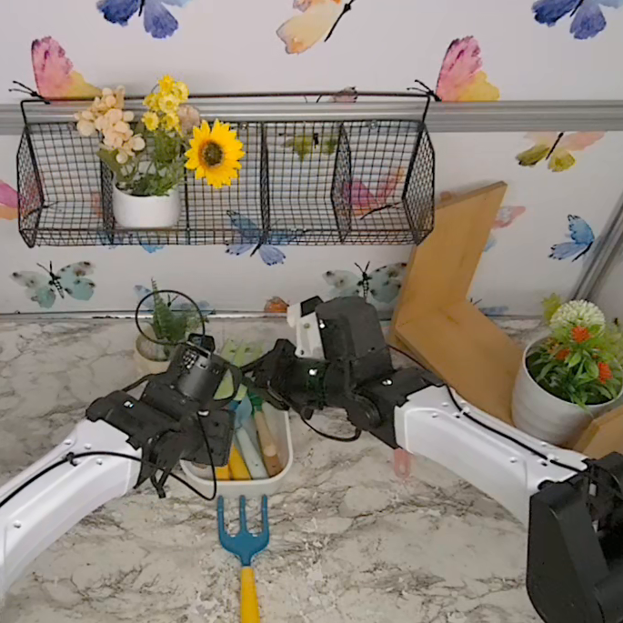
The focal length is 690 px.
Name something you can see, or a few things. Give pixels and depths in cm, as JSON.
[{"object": "white pot red flowers", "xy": [582, 366], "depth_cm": 84.1}, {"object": "wooden zigzag shelf", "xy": [473, 352], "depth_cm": 108.9}, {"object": "white pot with flowers", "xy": [145, 150], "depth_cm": 87.5}]
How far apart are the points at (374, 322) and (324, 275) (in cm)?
50.5
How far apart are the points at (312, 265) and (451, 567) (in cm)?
54.5
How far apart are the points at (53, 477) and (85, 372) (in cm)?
63.1
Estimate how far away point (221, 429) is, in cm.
78.8
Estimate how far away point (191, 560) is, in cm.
94.5
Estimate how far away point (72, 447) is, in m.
0.576
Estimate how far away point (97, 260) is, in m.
1.190
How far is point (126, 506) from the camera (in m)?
0.999
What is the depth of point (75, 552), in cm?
95.7
